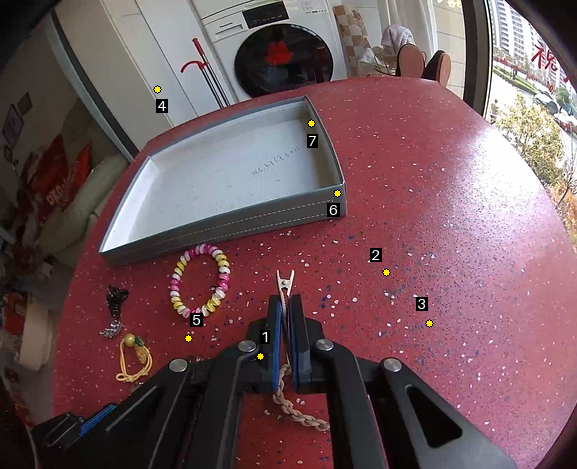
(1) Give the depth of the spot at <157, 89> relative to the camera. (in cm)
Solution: 69.5 cm
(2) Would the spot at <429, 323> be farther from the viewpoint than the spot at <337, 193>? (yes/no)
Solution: no
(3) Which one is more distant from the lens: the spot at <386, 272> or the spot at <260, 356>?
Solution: the spot at <386, 272>
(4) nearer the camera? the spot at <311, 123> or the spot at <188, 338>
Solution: the spot at <188, 338>
